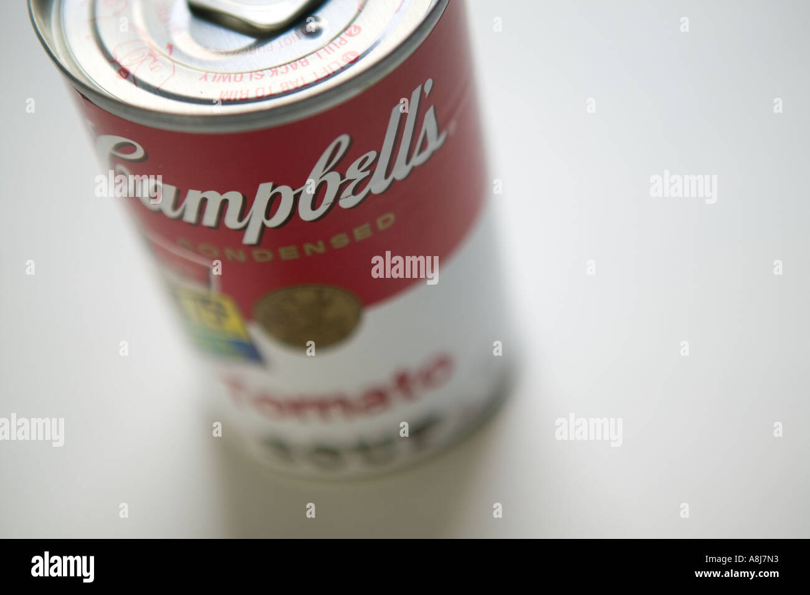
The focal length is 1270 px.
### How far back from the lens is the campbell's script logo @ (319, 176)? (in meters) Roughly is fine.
0.21 meters.

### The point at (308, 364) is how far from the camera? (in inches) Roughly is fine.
9 inches.

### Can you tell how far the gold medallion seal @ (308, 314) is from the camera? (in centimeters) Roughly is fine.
23 centimeters.

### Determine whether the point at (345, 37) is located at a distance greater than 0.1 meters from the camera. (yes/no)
Yes.

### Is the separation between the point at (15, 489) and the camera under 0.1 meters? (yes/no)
No.

